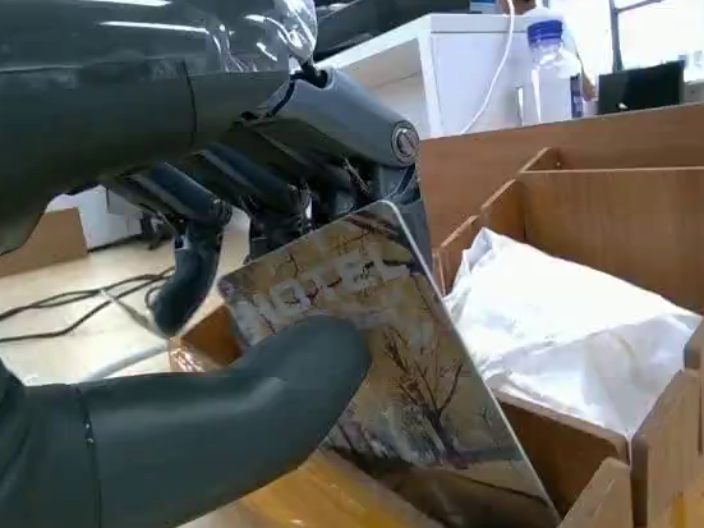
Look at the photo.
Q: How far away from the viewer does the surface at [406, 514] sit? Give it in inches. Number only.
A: 4.6
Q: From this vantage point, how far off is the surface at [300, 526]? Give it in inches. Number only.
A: 6.2
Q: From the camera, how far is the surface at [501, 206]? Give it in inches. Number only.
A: 8.3
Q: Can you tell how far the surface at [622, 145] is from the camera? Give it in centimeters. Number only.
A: 20.1
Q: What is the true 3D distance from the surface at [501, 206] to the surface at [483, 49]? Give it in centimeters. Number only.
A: 34.3
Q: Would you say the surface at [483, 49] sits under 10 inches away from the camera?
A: No
